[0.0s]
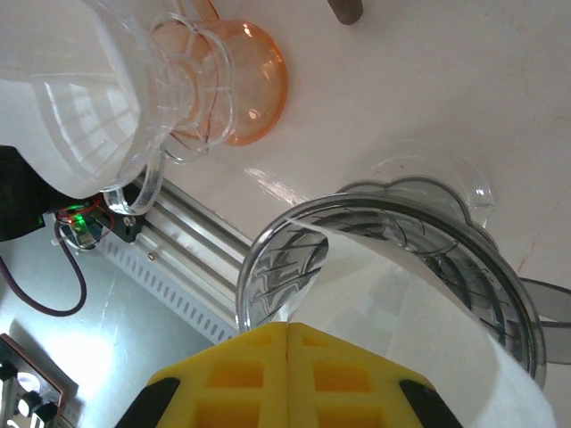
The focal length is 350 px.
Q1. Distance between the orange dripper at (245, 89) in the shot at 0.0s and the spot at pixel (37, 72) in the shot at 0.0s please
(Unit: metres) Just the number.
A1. 0.163

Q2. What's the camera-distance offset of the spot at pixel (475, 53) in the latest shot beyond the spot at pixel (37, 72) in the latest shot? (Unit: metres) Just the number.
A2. 0.049

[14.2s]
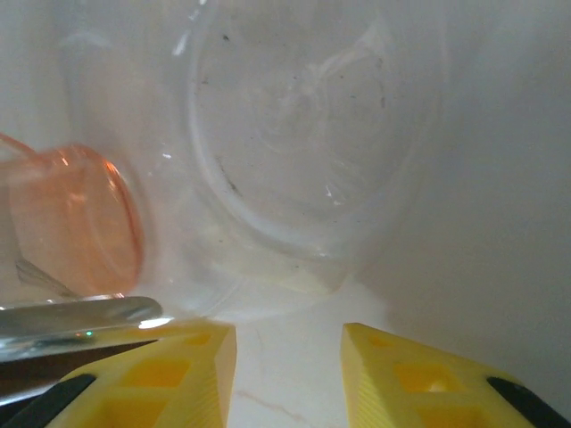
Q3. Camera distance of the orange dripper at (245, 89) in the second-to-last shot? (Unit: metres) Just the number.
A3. 0.314

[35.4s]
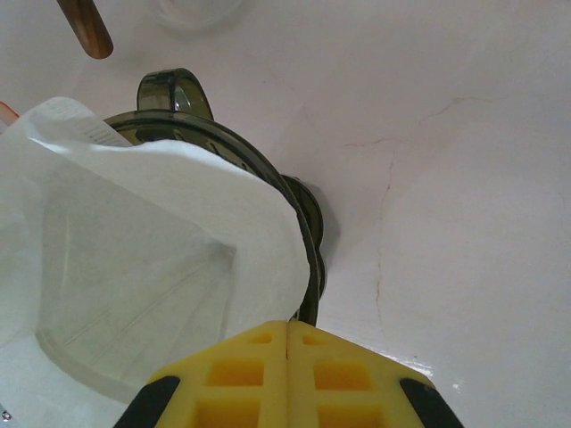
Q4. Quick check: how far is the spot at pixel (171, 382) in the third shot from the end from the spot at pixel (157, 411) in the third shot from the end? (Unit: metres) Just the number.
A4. 0.008

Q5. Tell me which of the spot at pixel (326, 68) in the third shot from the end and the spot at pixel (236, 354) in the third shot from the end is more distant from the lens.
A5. spot at pixel (326, 68) in the third shot from the end

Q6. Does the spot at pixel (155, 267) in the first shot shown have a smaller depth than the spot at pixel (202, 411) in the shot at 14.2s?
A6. no

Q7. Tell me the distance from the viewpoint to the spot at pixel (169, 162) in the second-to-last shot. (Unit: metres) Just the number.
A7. 0.160

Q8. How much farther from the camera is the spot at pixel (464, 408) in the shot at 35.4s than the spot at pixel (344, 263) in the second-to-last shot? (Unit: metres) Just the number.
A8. 0.143

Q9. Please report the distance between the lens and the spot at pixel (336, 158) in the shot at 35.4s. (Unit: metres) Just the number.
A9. 0.264

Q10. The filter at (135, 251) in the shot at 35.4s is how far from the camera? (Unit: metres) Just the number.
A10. 0.130

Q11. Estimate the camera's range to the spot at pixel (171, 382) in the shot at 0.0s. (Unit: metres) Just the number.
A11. 0.061

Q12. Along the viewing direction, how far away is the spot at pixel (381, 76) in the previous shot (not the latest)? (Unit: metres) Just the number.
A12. 0.086

